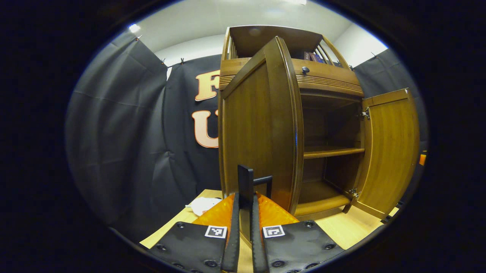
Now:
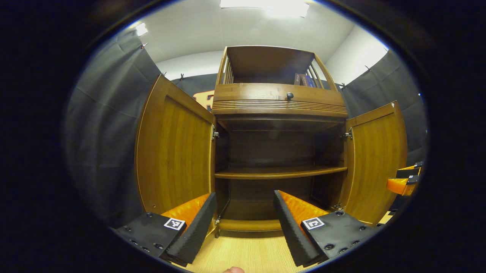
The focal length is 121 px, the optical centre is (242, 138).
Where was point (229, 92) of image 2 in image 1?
[237, 66]
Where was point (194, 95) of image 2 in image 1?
[197, 77]
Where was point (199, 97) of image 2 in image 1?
[203, 78]
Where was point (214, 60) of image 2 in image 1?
[215, 44]
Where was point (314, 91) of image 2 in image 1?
[329, 67]
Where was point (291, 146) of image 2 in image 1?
[304, 125]
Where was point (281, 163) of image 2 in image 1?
hidden
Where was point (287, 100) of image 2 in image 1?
[303, 74]
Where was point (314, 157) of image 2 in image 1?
[327, 138]
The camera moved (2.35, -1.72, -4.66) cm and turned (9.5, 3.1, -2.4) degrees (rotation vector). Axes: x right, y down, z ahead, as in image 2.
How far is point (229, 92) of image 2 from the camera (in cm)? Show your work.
Same point in image 1: (237, 66)
Lens distortion: too large to triangulate
Estimated depth ≈ 44.1 cm
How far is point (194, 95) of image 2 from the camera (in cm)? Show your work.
Same point in image 1: (197, 77)
Lens distortion: too large to triangulate
Estimated depth ≈ 102.8 cm
